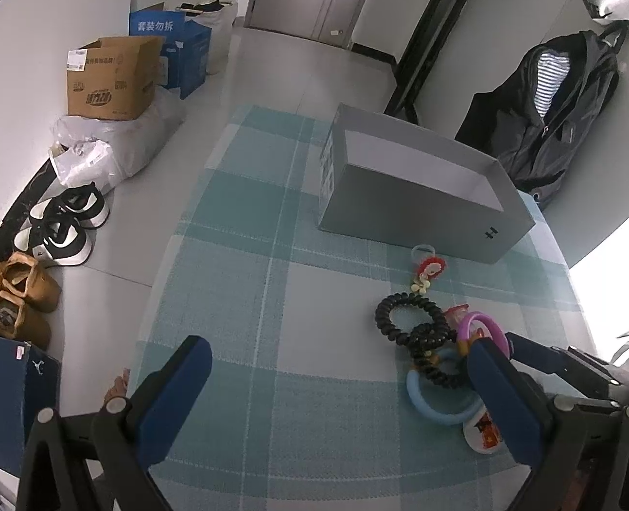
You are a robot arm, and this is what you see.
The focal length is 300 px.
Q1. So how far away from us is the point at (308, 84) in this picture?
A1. The depth is 134.9 cm.

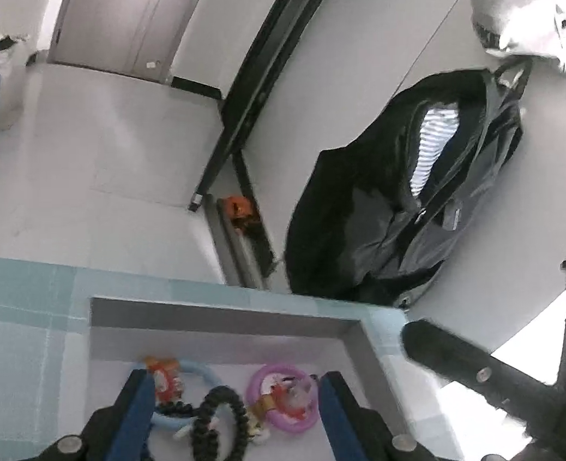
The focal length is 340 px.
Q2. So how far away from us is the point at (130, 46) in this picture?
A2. The depth is 179.9 cm.

